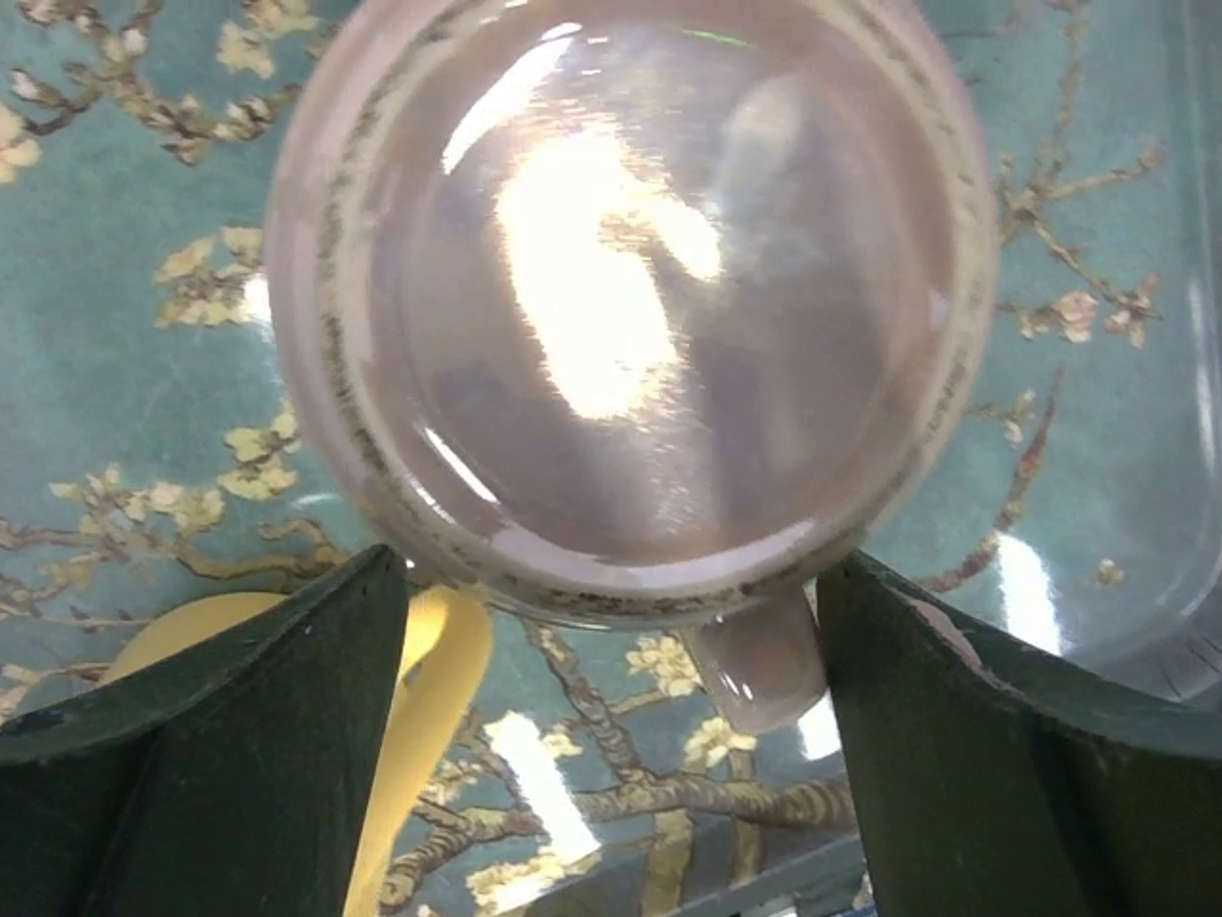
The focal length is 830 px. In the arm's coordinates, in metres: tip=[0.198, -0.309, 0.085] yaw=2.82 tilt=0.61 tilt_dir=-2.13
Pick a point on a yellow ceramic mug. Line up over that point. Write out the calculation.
Yellow ceramic mug: pixel (451, 629)
Where the gripper would land: (567, 455)
Offset right in the image ≈ -0.031 m
Offset up in the image ≈ -0.029 m
Image right, in the arm's axes = (cos(yaw), sin(yaw)) = (cos(2.82), sin(2.82)) = (-0.949, 0.316)
Image up, in the arm's axes = (-sin(yaw), cos(yaw)) = (-0.316, -0.949)
Move = offset right × image right + offset up × image up = -0.031 × (-0.949, 0.316) + (-0.029) × (-0.316, -0.949) = (0.039, 0.018) m
Goal = tip + move = (0.198, -0.309) + (0.039, 0.018) = (0.237, -0.291) m
Distance to move = √(0.039² + 0.018²) = 0.043 m
Lined up before moving (within 0.02 m)? 0.043 ≥ 0.02, so no
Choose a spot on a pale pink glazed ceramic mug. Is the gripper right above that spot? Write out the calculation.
Pale pink glazed ceramic mug: pixel (636, 234)
Where the gripper would land: (567, 455)
Offset right in the image ≈ -0.003 m
Offset up in the image ≈ 0.058 m
Image right, in the arm's axes = (cos(yaw), sin(yaw)) = (cos(2.82), sin(2.82)) = (-0.949, 0.316)
Image up, in the arm's axes = (-sin(yaw), cos(yaw)) = (-0.316, -0.949)
Move = offset right × image right + offset up × image up = -0.003 × (-0.949, 0.316) + 0.058 × (-0.316, -0.949) = (-0.015, -0.056) m
Goal = tip + move = (0.198, -0.309) + (-0.015, -0.056) = (0.183, -0.365) m
Distance to move = √((-0.015)² + (-0.056)²) = 0.058 m
Lined up (within 0.02 m)? 0.058 ≥ 0.02, so no
